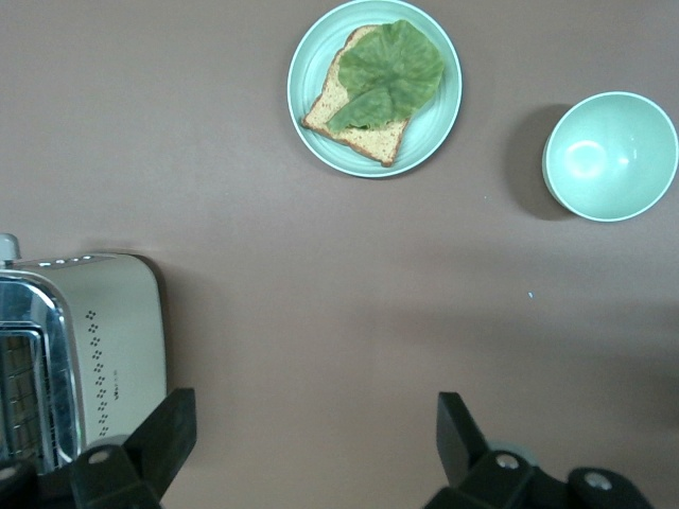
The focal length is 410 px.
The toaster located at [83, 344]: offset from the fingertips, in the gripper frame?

23.0cm to the left, 3.5cm down and 21.1cm forward

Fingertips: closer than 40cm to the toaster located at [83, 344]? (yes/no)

yes

